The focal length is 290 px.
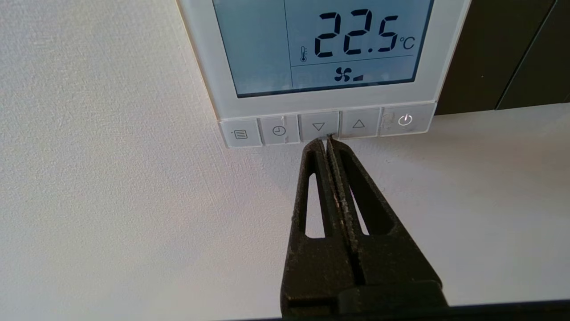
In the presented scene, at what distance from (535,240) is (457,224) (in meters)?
0.08

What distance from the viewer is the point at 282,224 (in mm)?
193

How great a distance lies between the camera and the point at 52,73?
116 mm

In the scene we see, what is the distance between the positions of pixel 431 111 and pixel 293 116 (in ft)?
0.17

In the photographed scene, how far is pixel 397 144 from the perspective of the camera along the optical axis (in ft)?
0.49

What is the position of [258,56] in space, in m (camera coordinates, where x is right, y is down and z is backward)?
(-0.009, -0.034, -0.092)

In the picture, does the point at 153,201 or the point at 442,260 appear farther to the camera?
the point at 442,260

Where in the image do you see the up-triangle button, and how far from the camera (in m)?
(359,125), 0.113 m

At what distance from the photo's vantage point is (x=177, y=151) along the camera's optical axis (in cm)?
14.7

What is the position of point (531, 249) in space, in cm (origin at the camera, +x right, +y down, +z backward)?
(19.5, 7.0, -22.6)

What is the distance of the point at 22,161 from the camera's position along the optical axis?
14.7cm

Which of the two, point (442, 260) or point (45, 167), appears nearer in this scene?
point (45, 167)

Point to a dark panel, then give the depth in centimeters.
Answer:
(498, 49), 10.1 centimeters

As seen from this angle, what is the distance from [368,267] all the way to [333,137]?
0.06 meters

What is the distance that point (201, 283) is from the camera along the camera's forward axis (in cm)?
24.7

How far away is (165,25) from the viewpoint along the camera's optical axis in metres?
0.10

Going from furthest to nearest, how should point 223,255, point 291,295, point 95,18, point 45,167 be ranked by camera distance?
point 223,255, point 45,167, point 95,18, point 291,295

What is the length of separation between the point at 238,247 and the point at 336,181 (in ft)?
0.44

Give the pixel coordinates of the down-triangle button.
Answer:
(318, 127)

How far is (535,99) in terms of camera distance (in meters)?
0.12
